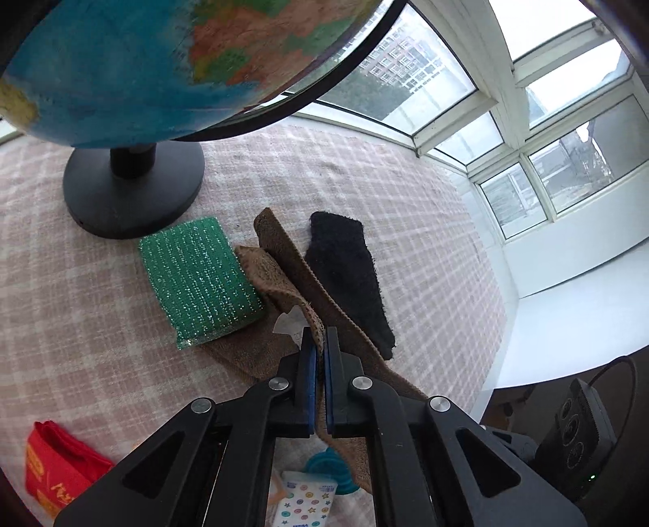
<question>is the spot at pixel 332,76 nearer to camera compared to the spot at pixel 305,131
Write 1 for yes and 0 for no.</question>
<answer>1</answer>
<question>Distance of the spot at pixel 398,304 from the lens?</question>
<answer>37.9 centimeters</answer>
<question>Which is nearer in depth, the spot at pixel 291,202 or the spot at pixel 119,268?</question>
<answer>the spot at pixel 119,268</answer>
